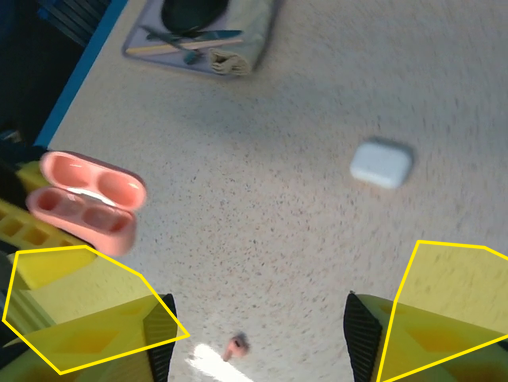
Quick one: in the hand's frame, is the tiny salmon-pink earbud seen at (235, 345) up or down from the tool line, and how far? down by 22.9 cm
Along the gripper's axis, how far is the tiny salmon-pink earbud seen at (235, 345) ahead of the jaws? around 16.5 cm
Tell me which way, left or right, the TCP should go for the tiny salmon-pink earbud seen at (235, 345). left
